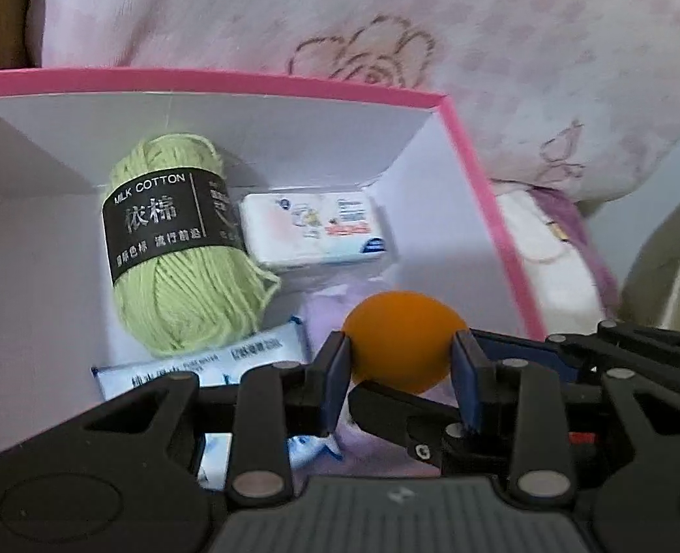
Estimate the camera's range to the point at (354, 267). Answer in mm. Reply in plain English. From where the picture was taken, the point at (354, 267) is about 296 mm away.
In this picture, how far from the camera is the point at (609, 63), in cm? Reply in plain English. In this image, the depth of the point at (609, 63) is roughly 31.3 cm.
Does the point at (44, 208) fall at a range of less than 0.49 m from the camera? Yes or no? Yes.
